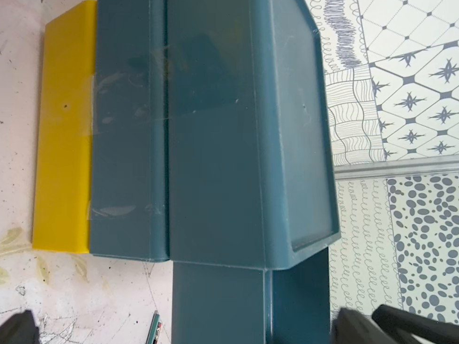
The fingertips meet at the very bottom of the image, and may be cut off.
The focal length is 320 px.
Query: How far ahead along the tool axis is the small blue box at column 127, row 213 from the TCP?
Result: Approximately 11 centimetres
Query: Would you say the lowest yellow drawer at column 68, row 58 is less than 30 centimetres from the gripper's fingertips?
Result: Yes
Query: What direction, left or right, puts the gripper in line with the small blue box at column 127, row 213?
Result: Left
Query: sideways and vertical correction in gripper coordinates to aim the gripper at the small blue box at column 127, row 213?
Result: Left by 4 centimetres, down by 4 centimetres
